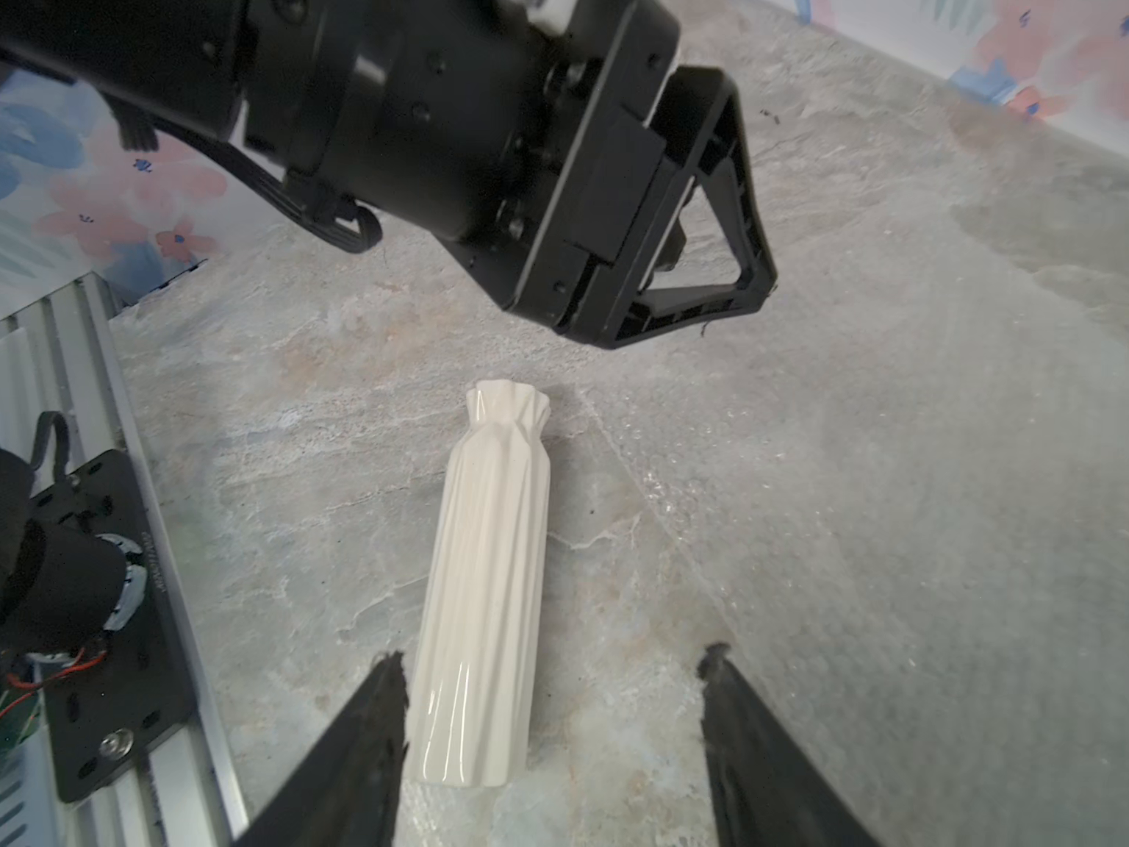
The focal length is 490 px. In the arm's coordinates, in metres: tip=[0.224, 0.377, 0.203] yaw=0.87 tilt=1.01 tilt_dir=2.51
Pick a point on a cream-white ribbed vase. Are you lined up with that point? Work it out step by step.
Cream-white ribbed vase: pixel (472, 683)
Spot straight below the gripper: (616, 714)
Gap right in the image ≈ -0.067 m
Gap up in the image ≈ 0.011 m
Image right, in the arm's axes = (cos(yaw), sin(yaw)) = (cos(0.87), sin(0.87)) = (0.645, 0.764)
Image up, in the arm's axes = (-sin(yaw), cos(yaw)) = (-0.764, 0.645)
Move = gap right × image right + gap up × image up = -0.067 × (0.645, 0.764) + 0.011 × (-0.764, 0.645) = (-0.052, -0.044) m
New position = tip + move = (0.224, 0.377) + (-0.052, -0.044) = (0.172, 0.333) m
Distance to move = √((-0.052)² + (-0.044)²) = 0.068 m
Lined up (within 0.02 m)? 0.068 ≥ 0.02, so no
